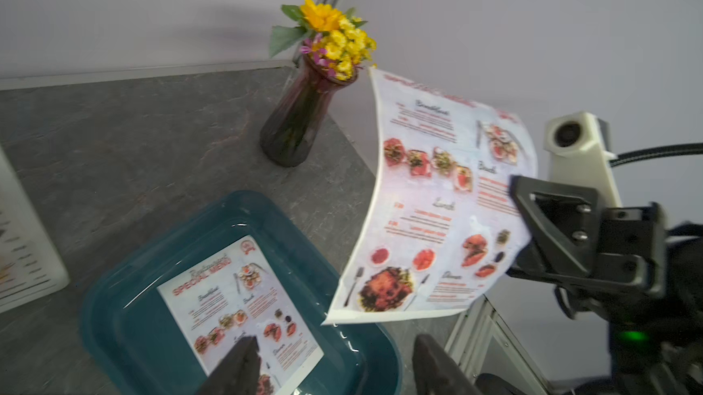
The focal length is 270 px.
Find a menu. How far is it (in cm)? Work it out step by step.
Pixel: (444, 235)
Edge pixels: (420, 317), (459, 97)
Size in pixels = sqrt((459 - 420)**2 + (317 - 97)**2) = 223 px
True size ~ 15.7 cm
Depth = focal length * true size / size in pixels = 270 * 15.7 / 223 = 19.0 cm
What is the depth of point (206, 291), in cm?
37.4
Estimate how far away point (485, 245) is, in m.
0.183
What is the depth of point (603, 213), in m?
0.193
